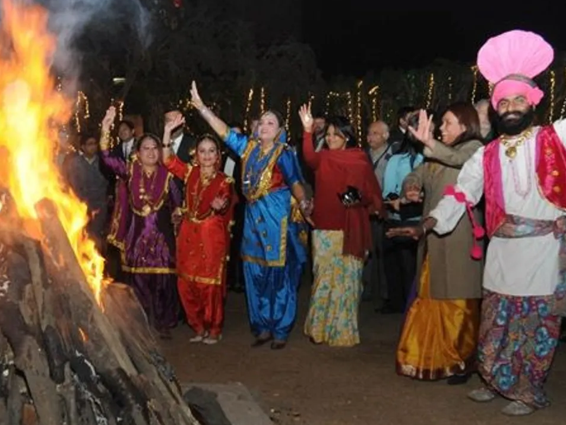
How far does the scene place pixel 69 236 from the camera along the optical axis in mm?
4569

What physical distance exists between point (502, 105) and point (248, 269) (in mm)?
2952

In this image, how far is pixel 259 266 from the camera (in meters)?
7.68

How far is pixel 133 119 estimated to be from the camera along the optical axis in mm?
11066

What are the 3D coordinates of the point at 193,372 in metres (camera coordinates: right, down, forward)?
(-0.72, 1.28, 6.83)

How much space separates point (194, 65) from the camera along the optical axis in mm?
26039

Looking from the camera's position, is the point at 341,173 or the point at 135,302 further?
the point at 341,173

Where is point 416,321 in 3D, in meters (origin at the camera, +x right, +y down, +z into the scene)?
(1.03, 0.84, 6.62)

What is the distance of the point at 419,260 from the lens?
6637 mm

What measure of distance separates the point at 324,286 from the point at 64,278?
390cm

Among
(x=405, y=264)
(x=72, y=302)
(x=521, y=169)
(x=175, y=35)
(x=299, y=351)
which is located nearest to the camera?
(x=72, y=302)

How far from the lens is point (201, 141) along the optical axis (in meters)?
7.88

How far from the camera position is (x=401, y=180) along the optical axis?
30.1ft

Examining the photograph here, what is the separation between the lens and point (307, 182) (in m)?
10.9

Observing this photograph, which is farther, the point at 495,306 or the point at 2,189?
the point at 495,306

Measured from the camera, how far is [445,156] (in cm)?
633

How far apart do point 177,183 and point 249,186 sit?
90 cm

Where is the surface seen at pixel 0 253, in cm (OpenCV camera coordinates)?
(-129, 19, 388)

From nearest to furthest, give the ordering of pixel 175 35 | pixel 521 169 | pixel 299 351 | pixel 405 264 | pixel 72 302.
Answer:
pixel 72 302
pixel 521 169
pixel 299 351
pixel 405 264
pixel 175 35

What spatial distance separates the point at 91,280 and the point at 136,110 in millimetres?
19432

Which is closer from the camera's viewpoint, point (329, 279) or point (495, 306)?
point (495, 306)

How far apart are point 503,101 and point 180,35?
21.5m

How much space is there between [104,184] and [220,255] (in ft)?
8.54
